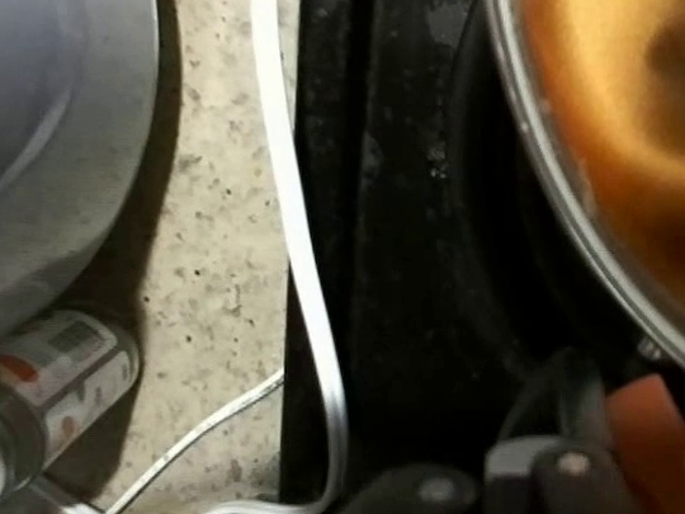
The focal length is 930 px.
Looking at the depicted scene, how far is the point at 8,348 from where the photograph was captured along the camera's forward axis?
0.353m

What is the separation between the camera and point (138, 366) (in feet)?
1.334

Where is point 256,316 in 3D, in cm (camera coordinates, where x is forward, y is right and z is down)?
(39.4, -3.4, 2.5)

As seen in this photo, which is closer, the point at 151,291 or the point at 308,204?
the point at 308,204

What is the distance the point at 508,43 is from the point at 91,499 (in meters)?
0.337

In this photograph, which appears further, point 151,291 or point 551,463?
point 151,291

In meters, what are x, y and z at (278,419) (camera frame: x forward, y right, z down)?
(0.404, -0.026, 0.069)

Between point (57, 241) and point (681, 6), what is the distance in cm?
21.4

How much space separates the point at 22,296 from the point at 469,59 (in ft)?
0.554

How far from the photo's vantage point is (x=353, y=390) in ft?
1.143

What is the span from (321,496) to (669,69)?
0.633ft

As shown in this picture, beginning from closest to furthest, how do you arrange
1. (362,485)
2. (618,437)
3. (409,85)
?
1. (618,437)
2. (409,85)
3. (362,485)

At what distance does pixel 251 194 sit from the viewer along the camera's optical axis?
38.0 cm

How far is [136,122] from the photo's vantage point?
34.1 cm

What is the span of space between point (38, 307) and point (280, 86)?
15.0 cm

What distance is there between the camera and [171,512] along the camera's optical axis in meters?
0.427

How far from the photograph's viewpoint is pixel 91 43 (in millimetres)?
298

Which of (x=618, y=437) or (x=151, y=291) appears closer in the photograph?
(x=618, y=437)

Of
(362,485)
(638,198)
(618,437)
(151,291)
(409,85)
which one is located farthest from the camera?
(151,291)

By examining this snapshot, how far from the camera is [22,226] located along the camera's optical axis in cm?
29.2

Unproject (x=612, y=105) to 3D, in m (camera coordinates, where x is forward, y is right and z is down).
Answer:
(0.286, 0.084, -0.048)

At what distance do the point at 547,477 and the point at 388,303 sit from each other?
0.217 metres

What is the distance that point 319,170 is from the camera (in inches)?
12.63
